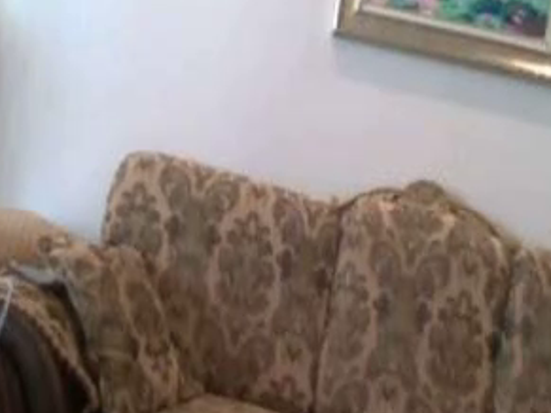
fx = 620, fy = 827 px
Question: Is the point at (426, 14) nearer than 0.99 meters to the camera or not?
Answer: no

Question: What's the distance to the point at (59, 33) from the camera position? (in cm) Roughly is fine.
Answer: 236 centimeters

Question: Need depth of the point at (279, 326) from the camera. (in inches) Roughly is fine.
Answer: 75 inches

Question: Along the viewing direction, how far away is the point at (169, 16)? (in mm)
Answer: 2312 millimeters

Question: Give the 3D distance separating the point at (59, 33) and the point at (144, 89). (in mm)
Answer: 361 millimeters

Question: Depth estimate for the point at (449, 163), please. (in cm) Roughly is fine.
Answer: 219 centimeters

